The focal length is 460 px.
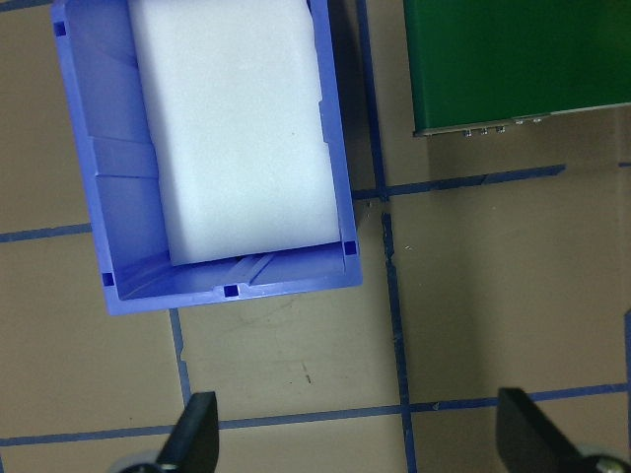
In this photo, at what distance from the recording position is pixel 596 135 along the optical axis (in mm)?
443

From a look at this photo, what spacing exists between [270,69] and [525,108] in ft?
0.738

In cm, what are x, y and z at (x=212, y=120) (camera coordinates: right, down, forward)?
(-10.1, -10.9, 43.0)

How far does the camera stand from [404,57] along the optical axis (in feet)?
1.460

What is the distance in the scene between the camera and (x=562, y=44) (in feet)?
1.209

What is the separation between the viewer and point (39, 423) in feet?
1.721

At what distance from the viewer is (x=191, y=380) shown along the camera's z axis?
50.5cm

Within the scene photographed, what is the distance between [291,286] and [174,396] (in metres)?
0.257

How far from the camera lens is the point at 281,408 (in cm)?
50.2

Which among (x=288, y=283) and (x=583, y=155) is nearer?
(x=288, y=283)

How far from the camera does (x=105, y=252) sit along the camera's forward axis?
13.75 inches

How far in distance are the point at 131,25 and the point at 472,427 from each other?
20.86 inches

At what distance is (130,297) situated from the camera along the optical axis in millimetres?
360

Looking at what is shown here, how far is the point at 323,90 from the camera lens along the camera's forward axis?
32.6 cm

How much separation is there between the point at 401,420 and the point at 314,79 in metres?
0.364

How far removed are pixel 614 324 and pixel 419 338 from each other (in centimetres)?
19.8

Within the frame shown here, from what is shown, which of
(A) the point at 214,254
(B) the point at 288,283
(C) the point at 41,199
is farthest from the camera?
(C) the point at 41,199

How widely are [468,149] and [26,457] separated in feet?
1.991

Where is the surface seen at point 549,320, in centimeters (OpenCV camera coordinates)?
(23.7, 8.7, 47.0)

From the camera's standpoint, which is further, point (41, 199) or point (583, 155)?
point (41, 199)

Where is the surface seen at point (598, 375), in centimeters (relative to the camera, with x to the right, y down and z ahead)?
(29.1, 14.5, 47.4)

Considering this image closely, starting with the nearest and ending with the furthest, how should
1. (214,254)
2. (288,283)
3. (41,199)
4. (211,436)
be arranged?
(211,436)
(288,283)
(214,254)
(41,199)

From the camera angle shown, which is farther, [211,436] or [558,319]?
[558,319]
